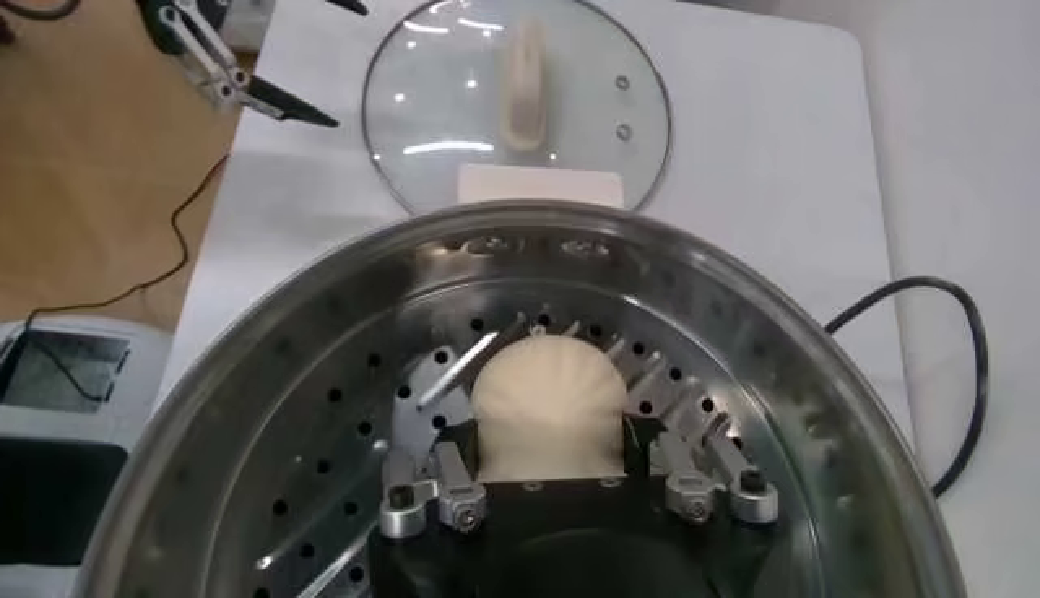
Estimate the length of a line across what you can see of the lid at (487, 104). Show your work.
Actual size ~ 27.6 cm
Endpoints: (362, 107), (666, 102)
Size in the image = sqrt((666 - 362)**2 + (107 - 102)**2) = 304 px
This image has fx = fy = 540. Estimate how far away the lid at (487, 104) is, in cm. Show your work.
Distance = focal length * actual size / size in the image = 540 * 27.6 / 304 = 49.0 cm
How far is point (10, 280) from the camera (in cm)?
110.3
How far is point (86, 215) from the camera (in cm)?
116.8
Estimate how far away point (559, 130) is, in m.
0.47
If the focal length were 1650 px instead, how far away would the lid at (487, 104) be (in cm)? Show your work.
Distance = focal length * actual size / size in the image = 1650 * 27.6 / 304 = 149.8 cm
